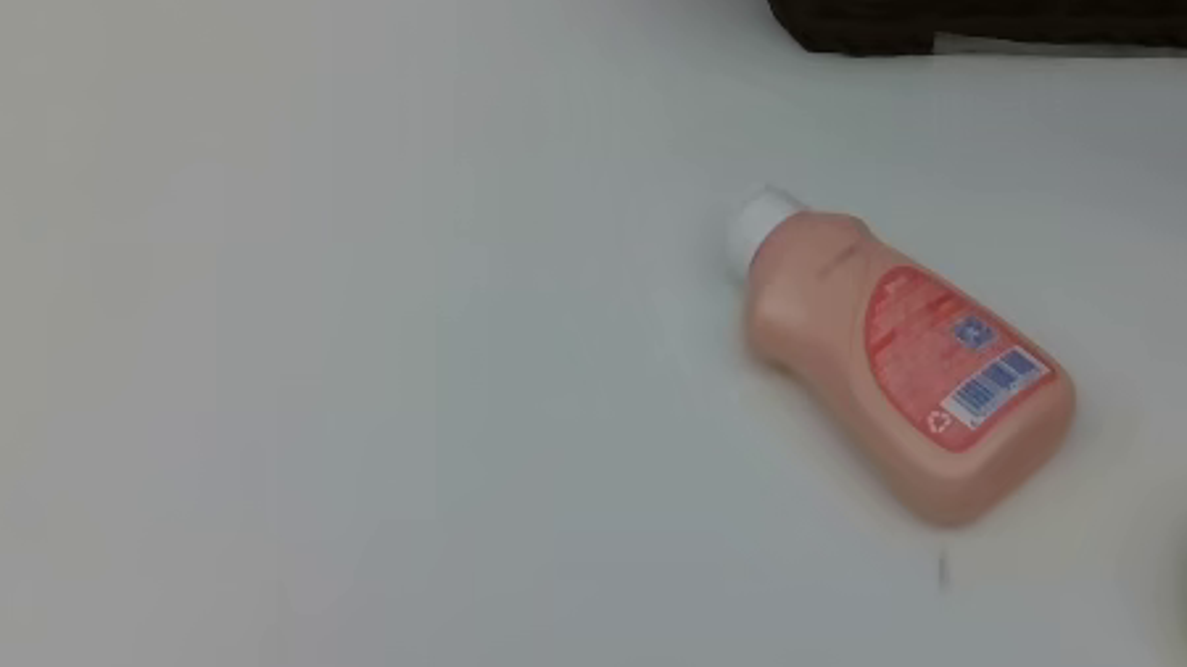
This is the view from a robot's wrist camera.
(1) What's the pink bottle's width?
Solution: Approx. 48 mm.
